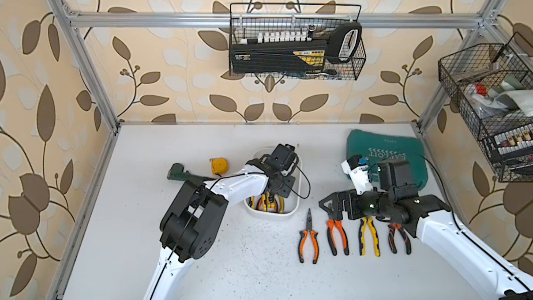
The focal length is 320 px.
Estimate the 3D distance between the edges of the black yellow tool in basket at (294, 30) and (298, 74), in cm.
11.2
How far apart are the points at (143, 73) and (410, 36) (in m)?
0.859
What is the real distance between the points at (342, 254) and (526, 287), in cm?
49.8
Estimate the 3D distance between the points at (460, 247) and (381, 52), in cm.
71.0
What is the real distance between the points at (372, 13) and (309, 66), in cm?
26.3
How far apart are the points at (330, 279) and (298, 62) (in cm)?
58.6
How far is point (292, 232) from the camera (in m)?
0.950
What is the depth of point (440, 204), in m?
0.603
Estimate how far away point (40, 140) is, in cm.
86.2
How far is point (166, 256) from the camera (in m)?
0.610
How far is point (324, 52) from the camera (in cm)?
82.5
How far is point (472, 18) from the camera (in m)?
0.933
